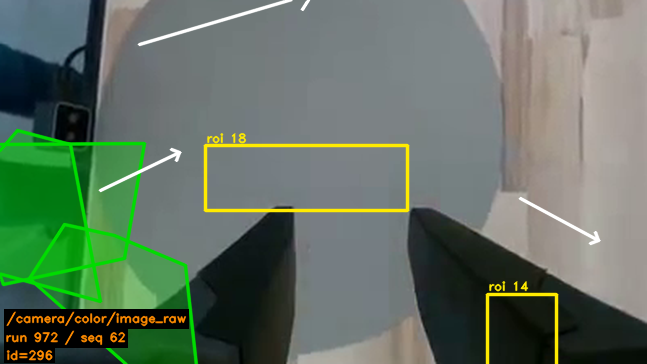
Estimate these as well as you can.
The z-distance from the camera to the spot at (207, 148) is 482 millimetres.
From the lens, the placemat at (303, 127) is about 457 millimetres away.
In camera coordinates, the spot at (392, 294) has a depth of 429 millimetres.
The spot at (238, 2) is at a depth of 482 millimetres.
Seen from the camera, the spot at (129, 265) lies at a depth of 499 millimetres.
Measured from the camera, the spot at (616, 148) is 389 millimetres away.
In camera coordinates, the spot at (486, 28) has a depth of 418 millimetres.
